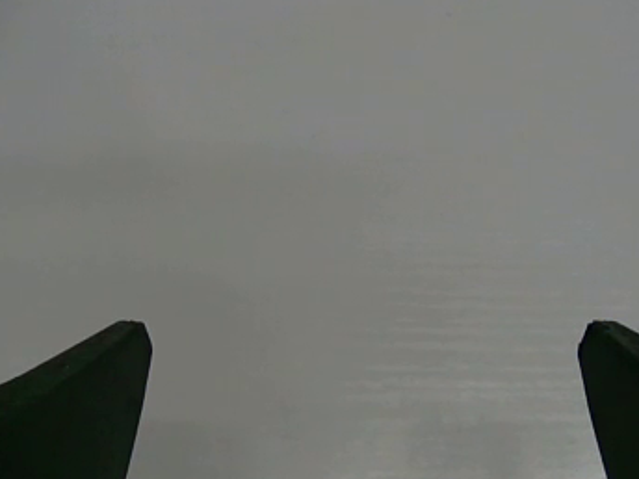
(1) Figure out whether the spot at pixel (10,325) or the spot at pixel (38,80) is nearer the camera.
Solution: the spot at pixel (10,325)
(2) Are the camera and the spot at pixel (565,362) separated by more than 30 centimetres? Answer yes or no.
Solution: no
(3) What's the camera's distance to the spot at pixel (409,221)?
Solution: 24.5 centimetres
(4) distance camera the spot at pixel (244,247)
Solution: 24.6 centimetres
(5) The spot at pixel (450,134) — depth?
Solution: 25.8 centimetres
(6) camera to the spot at pixel (26,182) distance pls
Solution: 26.5 centimetres
